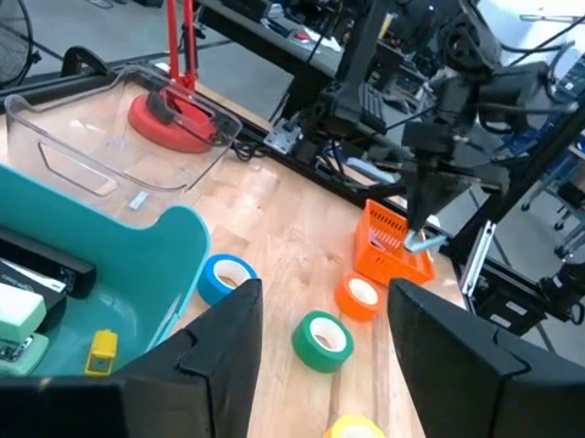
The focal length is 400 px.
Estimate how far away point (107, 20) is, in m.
3.65
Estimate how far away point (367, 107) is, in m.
1.05
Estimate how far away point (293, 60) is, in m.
1.02
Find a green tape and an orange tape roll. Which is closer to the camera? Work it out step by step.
Green tape: pixel (323, 342), depth: about 40.7 cm
Orange tape roll: pixel (355, 292), depth: about 50.1 cm
Depths: 40.7 < 50.1
Closer to the camera: green tape
